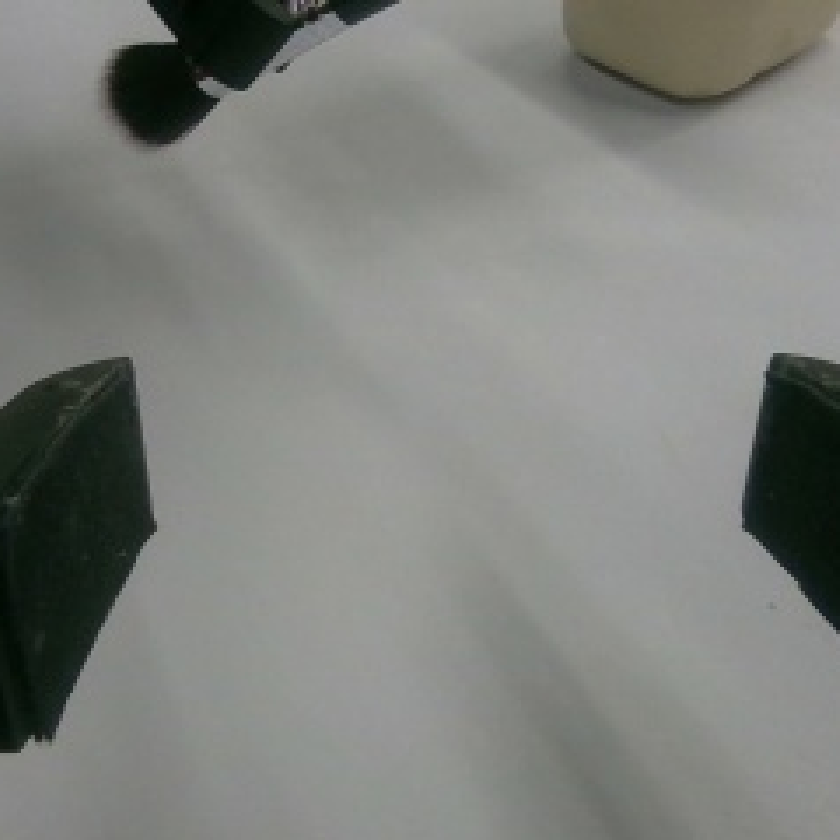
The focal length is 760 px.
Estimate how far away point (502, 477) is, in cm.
18.9
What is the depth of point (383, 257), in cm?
24.9
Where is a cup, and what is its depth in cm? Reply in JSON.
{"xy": [694, 40], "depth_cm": 25.0}
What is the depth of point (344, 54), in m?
0.340
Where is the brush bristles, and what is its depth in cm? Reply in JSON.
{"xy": [152, 92], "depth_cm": 18.9}
